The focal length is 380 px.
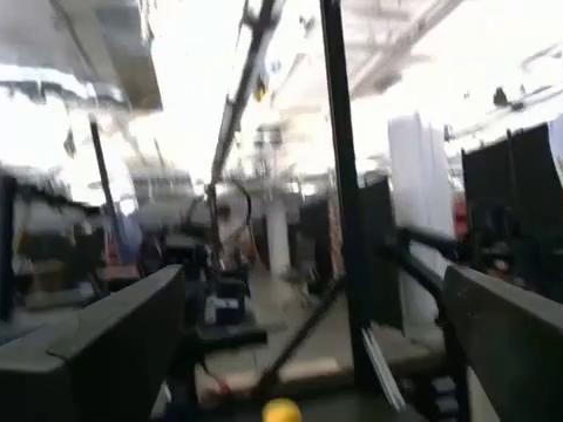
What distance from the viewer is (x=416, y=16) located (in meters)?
3.40

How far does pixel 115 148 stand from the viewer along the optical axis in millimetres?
4324

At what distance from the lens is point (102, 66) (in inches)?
135.31

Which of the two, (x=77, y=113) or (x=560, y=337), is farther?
(x=77, y=113)

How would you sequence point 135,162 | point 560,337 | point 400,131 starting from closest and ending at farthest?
1. point 560,337
2. point 400,131
3. point 135,162

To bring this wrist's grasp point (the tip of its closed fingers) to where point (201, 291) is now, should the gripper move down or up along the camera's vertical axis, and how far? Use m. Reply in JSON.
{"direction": "down", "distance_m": 0.090}

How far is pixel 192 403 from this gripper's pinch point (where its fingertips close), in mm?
673

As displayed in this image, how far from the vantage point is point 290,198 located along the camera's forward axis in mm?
4644

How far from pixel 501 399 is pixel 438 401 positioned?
862 mm

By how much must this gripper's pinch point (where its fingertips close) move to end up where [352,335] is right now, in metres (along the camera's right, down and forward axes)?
(0.135, 0.236, 0.665)

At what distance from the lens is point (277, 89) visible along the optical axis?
4.05 meters

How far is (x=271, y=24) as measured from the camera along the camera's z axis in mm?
3272

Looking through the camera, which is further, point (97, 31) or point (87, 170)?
point (87, 170)

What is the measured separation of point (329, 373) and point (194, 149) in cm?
424.1

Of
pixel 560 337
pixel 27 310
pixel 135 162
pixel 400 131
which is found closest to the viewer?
pixel 560 337

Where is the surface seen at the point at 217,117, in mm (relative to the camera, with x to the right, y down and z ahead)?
(-722, -1049, 4289)

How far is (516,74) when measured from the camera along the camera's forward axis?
390.5cm

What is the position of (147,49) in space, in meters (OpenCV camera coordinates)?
(-1.191, -1.427, 3.359)

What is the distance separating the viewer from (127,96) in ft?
12.48

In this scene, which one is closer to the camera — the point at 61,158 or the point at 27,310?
the point at 27,310

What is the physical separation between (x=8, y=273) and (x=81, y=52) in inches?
118.53

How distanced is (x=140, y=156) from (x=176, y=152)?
46.4 cm

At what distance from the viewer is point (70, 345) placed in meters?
0.06

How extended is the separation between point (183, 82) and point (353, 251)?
3465mm

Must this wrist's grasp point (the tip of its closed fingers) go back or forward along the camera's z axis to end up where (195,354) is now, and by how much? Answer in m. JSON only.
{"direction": "forward", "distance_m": 0.602}

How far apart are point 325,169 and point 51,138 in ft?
10.11

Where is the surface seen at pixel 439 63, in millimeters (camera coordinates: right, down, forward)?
(1611, -1505, 3873)
